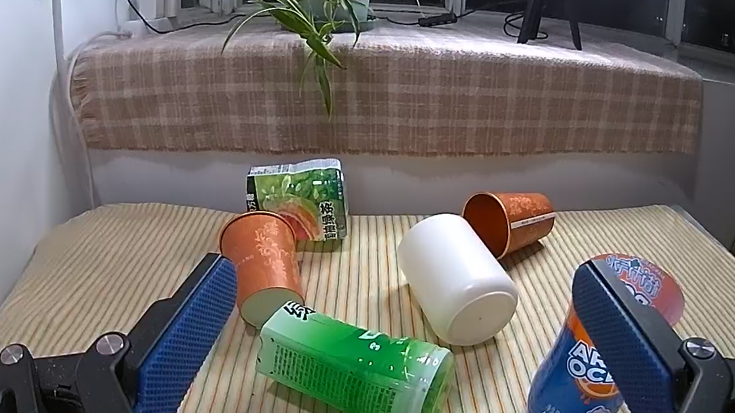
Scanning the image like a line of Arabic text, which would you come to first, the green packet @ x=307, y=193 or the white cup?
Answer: the white cup
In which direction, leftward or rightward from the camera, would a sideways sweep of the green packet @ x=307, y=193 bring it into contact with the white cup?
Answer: rightward
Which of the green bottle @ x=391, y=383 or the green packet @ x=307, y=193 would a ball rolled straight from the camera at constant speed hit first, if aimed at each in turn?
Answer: the green bottle
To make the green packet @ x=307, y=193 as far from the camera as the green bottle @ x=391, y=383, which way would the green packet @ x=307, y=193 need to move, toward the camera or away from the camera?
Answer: toward the camera
